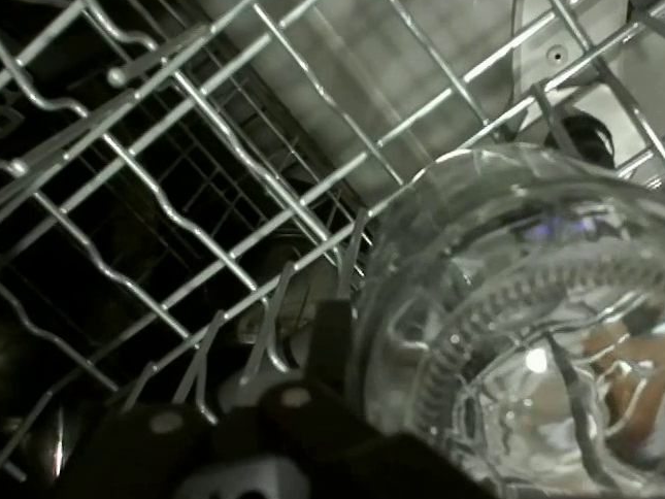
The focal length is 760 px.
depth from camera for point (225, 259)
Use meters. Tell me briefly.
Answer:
0.329 m, roughly.
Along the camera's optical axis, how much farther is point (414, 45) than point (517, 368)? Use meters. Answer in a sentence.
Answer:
That's about 0.532 m.
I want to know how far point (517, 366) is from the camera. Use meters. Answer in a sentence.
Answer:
It's roughly 0.157 m from the lens.
